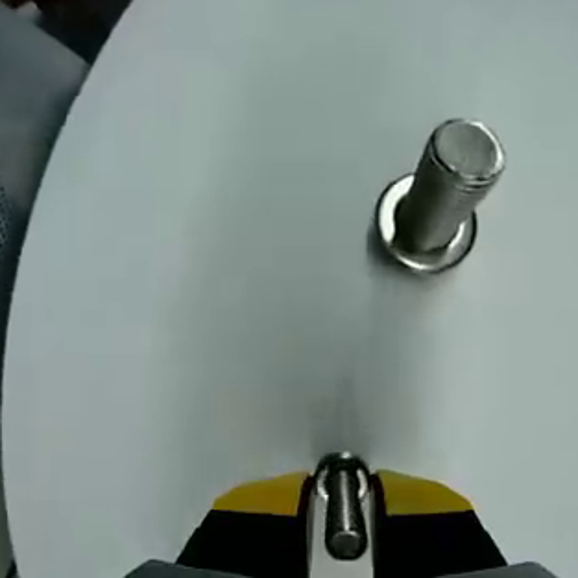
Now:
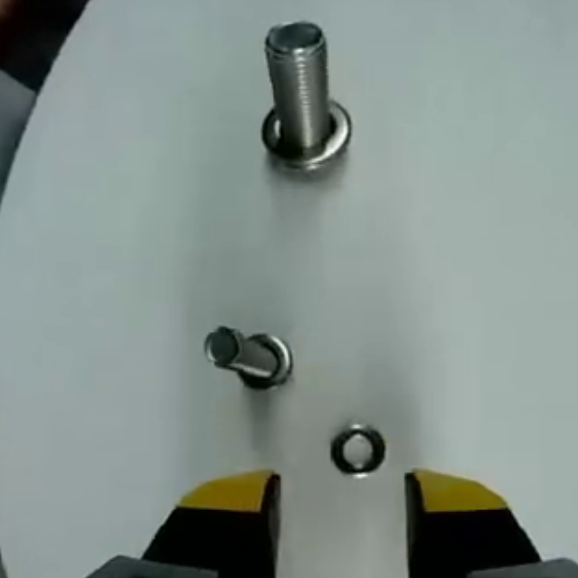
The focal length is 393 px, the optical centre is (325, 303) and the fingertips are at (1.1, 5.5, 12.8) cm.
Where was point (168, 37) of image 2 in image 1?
[252, 26]
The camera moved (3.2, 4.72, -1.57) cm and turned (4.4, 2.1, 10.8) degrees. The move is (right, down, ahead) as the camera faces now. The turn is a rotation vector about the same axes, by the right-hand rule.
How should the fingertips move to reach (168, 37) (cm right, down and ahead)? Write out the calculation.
Match in image 1: (252, 26)
Lens distortion: too large to triangulate
Depth by eye ≈ 19.1 cm
Right of the camera ≈ -9.9 cm
Down from the camera ≈ -16.8 cm
Offset = (right, down, depth) − fingertips = (-9.9, -16.8, 19.1) − (1.1, 5.5, 12.8) = (-11.0, -22.3, 6.3) cm
Between the fingers? no
